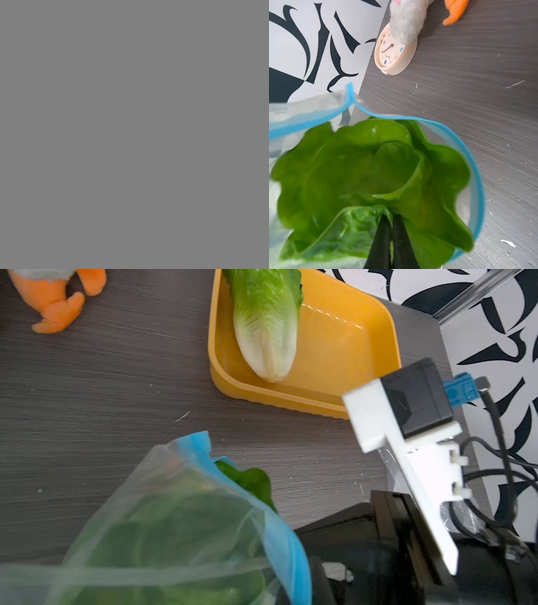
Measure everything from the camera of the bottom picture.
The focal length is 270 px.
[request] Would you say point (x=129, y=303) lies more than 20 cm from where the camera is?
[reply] Yes
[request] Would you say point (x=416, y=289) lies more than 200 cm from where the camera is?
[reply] No
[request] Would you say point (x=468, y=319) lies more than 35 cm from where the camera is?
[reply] Yes
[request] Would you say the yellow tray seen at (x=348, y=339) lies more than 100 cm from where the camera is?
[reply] No
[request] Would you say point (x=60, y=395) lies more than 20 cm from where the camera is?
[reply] Yes
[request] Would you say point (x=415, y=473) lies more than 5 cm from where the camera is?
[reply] Yes
